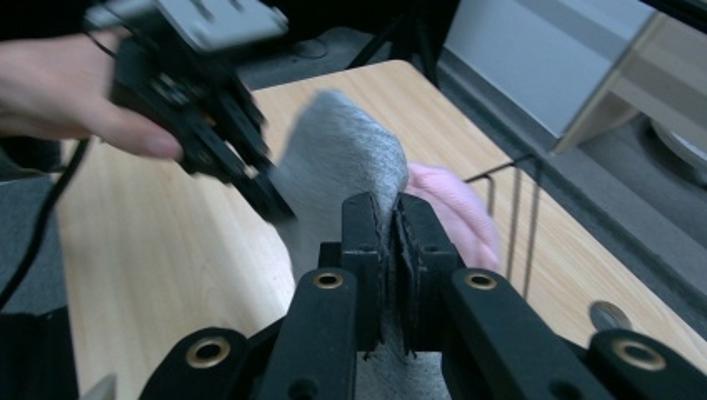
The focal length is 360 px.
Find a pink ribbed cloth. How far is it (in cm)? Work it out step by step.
Pixel: (436, 185)
Edges: (416, 164), (499, 262)
Size in pixels = √((499 - 416)² + (262 - 164)²) = 128 px
Physical size ≈ 9.1 cm
Distance = focal length × physical size / size in pixels = 360 × 9.1 / 128 = 25.6 cm
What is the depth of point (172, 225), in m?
0.428
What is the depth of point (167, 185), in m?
0.462
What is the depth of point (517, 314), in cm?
6.0
